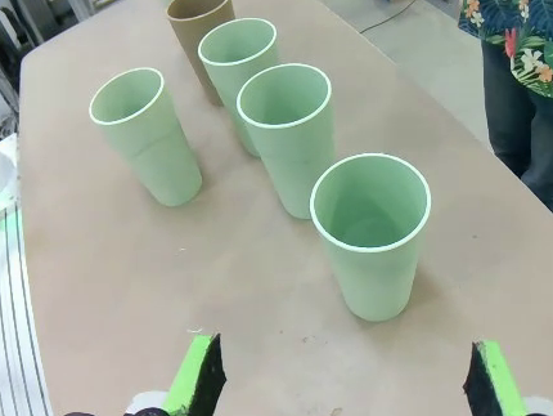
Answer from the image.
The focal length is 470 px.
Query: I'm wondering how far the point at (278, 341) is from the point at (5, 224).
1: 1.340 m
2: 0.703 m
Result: 2
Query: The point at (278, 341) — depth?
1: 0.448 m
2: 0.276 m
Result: 1
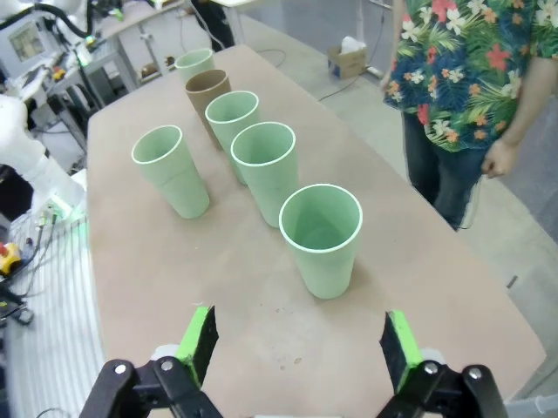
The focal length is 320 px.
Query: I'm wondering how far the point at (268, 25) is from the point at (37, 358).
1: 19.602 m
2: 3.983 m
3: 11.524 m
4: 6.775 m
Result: 2
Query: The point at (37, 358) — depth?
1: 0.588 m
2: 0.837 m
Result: 1
